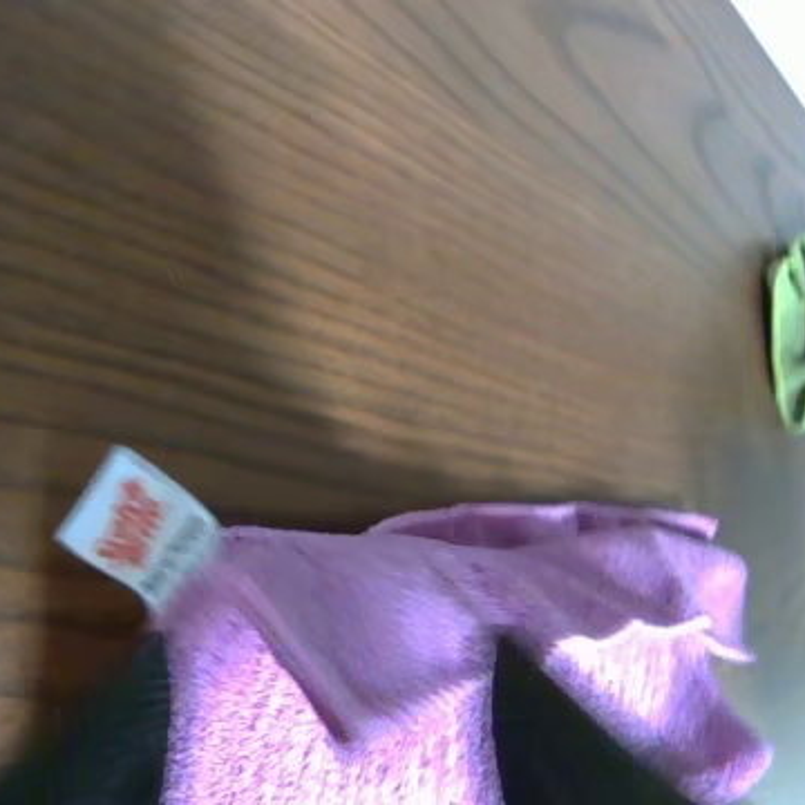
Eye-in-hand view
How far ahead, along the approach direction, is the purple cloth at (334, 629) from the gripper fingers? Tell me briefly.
47mm ahead.
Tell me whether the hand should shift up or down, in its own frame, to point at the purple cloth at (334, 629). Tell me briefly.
It's down.
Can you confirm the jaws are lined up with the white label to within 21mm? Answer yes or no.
no
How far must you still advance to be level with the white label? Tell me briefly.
51mm ahead.
